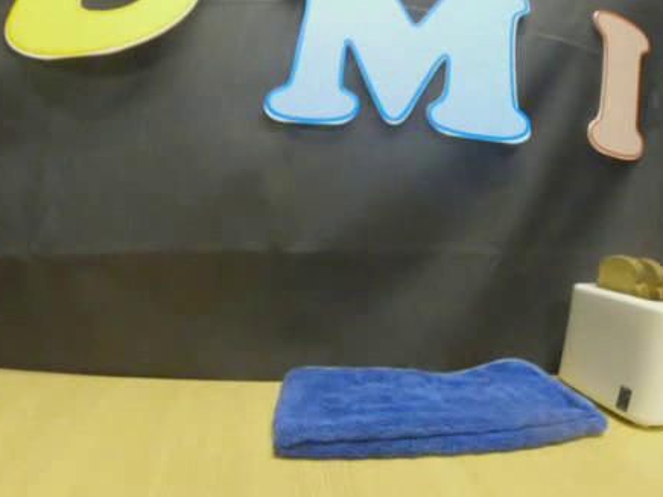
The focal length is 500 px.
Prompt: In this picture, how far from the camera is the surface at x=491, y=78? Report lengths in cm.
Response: It's about 65.9 centimetres away.

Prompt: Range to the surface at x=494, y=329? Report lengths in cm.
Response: Approximately 67.2 centimetres.

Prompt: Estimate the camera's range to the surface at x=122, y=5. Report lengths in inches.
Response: Around 21.6 inches.

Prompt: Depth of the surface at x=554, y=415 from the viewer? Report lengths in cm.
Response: Its depth is about 46.1 centimetres.

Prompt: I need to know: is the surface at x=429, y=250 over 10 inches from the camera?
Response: yes

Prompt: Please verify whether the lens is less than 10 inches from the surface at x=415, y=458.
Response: no

